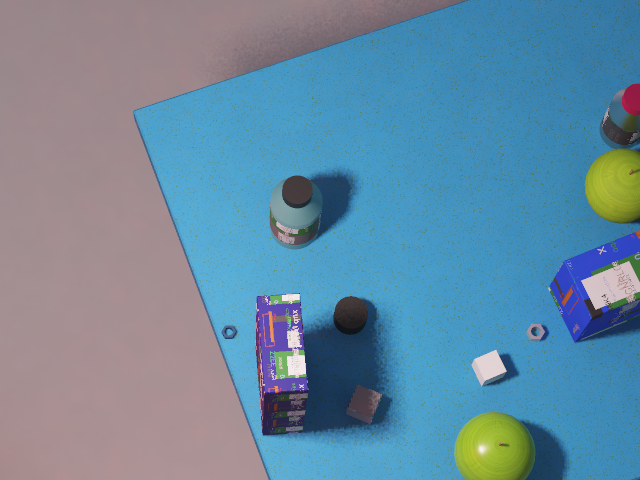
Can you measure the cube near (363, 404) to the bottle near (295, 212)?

I'd say 0.20 m.

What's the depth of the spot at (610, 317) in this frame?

About 1.71 m.

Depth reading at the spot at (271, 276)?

Depth: 1.77 m.

